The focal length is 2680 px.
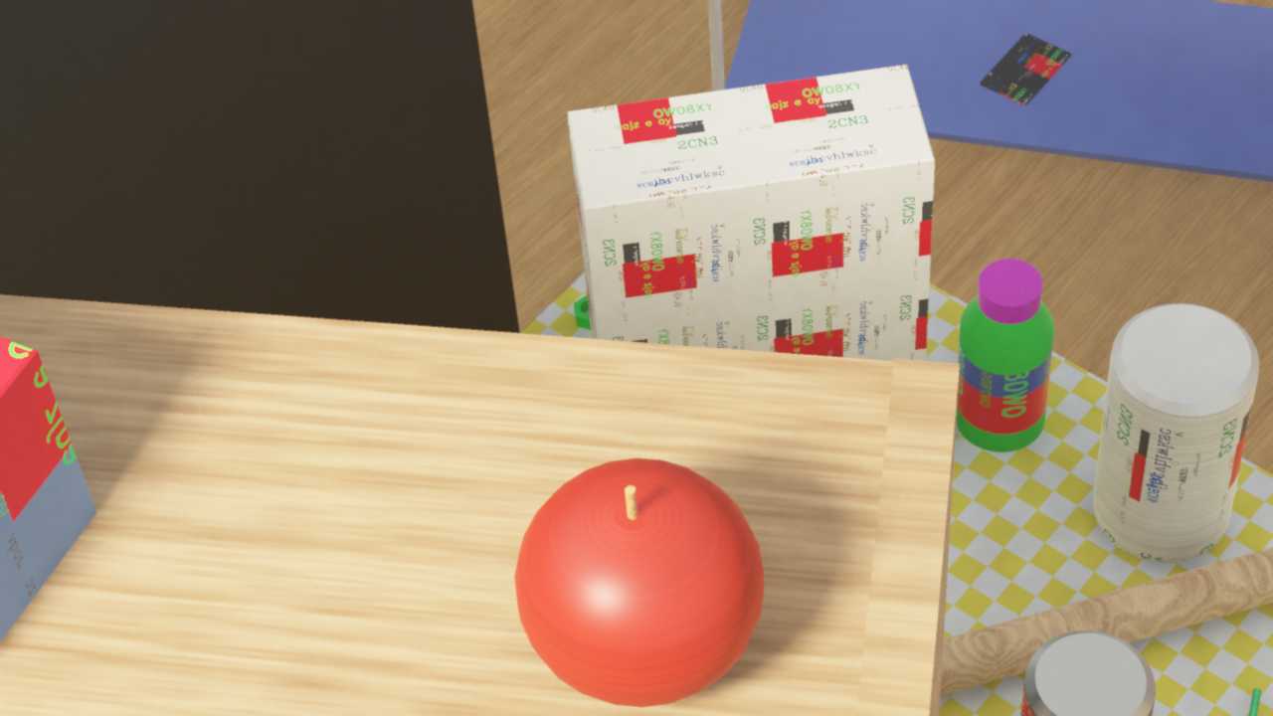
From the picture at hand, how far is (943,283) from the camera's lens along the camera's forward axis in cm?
246.8

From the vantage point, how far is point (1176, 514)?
1252 millimetres

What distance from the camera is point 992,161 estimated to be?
8.400 ft

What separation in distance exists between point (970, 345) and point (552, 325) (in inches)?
9.28

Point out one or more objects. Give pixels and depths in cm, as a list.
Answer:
- box (761, 218): 118.9 cm
- can (1174, 431): 120.4 cm

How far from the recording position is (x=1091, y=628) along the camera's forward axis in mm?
1239

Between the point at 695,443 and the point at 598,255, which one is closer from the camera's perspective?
the point at 695,443

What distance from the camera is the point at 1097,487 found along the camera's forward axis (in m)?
1.287

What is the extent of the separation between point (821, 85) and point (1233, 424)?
9.48 inches

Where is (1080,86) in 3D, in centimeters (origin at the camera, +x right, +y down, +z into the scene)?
(43.2, -26.5, 260.5)

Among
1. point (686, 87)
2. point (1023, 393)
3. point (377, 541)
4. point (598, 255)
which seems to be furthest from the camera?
point (686, 87)

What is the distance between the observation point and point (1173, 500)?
1.244 meters

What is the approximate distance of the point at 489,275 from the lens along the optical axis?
171.8 centimetres

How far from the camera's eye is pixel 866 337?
126.4cm

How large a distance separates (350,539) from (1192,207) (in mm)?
1913

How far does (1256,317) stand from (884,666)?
1.827 metres

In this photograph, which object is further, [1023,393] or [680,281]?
[1023,393]

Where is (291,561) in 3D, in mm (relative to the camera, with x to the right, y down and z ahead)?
(-90, 53, 698)
